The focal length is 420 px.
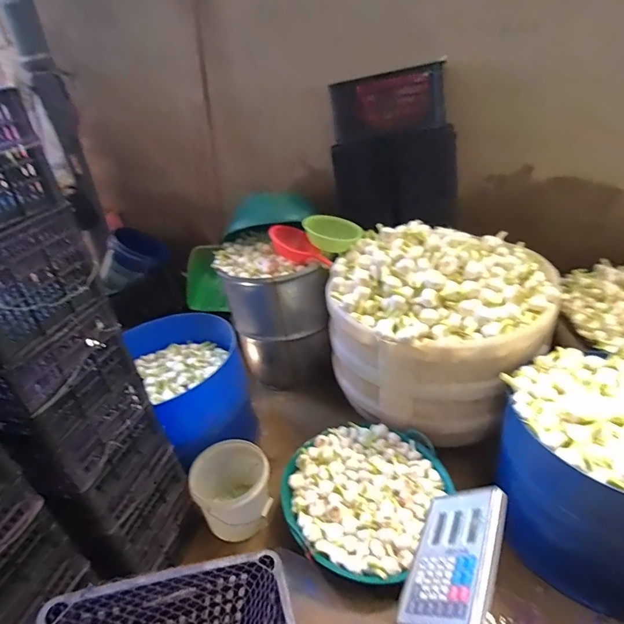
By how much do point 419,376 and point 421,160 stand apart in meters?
0.829

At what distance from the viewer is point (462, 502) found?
0.741m

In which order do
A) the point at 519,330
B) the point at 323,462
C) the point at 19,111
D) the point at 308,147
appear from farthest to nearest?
1. the point at 308,147
2. the point at 323,462
3. the point at 519,330
4. the point at 19,111

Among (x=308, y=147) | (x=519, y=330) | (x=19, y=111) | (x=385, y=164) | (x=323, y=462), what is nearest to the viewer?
(x=19, y=111)

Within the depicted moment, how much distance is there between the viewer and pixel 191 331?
2.019 meters

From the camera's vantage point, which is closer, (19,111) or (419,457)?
(19,111)

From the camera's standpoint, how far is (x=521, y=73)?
6.018 ft

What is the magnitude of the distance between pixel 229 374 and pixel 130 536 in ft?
1.918

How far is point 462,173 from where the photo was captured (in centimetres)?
210.1

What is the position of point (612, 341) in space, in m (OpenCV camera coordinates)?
(1.081, 0.107, 1.495)

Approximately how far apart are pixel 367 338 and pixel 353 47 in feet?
5.778

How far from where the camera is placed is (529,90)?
5.979 feet

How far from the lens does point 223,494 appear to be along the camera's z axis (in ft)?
4.897

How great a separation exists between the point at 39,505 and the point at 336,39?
8.117 ft

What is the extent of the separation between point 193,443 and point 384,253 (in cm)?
97.6

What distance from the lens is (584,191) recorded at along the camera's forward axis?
1.891 metres

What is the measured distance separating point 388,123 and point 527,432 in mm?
1215

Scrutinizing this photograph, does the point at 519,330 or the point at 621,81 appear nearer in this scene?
the point at 519,330

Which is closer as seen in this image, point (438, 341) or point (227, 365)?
point (438, 341)

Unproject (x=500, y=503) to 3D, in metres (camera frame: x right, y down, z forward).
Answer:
(0.310, 0.316, 0.684)

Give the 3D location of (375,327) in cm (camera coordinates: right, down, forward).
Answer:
(21.6, 5.2, 140.5)

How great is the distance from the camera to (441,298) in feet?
4.537

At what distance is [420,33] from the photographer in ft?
6.747
